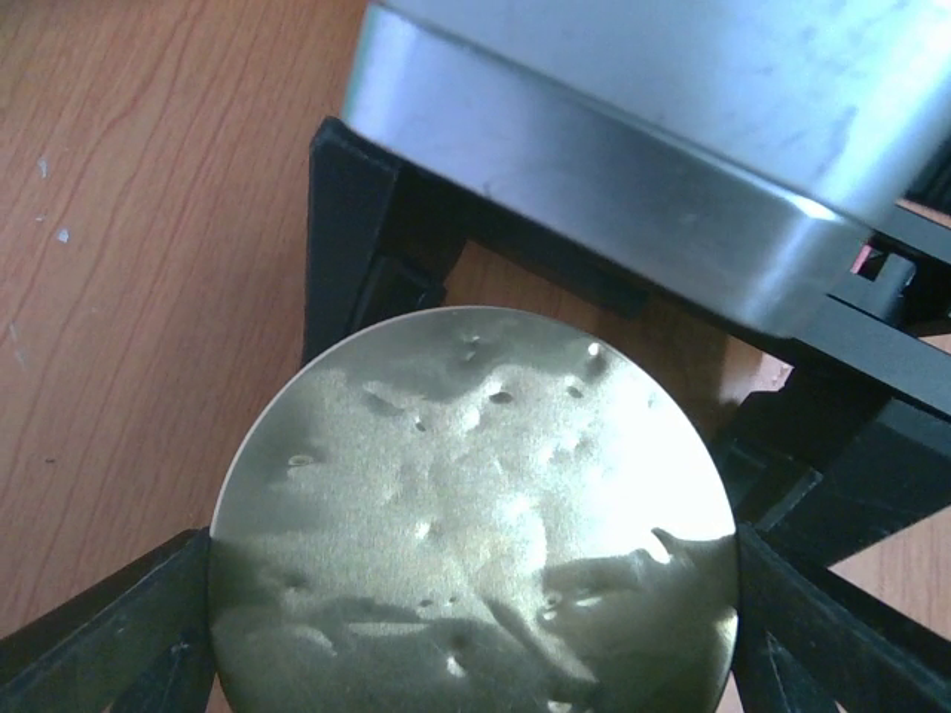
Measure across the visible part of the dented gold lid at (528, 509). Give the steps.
Physical size ≈ 7.9 cm
Edge pixels: (216, 509), (730, 509)
Size in pixels = 730 − 216 = 514 px
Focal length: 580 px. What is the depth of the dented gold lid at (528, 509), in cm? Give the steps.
Distance = focal length × physical size / size in pixels = 580 × 7.9 / 514 = 8.9 cm
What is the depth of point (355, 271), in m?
0.108
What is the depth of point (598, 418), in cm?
9.1
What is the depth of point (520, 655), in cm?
8.4
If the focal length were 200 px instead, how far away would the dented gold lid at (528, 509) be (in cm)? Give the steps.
Distance = focal length × physical size / size in pixels = 200 × 7.9 / 514 = 3.1 cm
